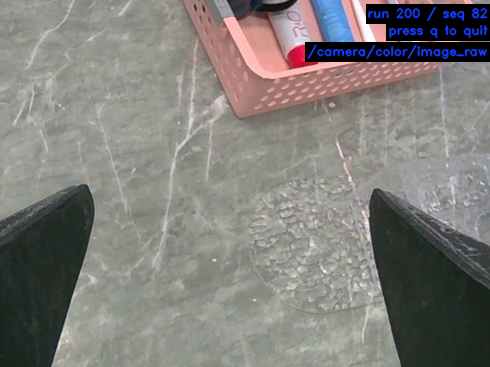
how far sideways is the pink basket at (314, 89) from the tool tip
0.066 metres right
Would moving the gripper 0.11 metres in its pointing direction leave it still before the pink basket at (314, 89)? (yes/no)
Yes
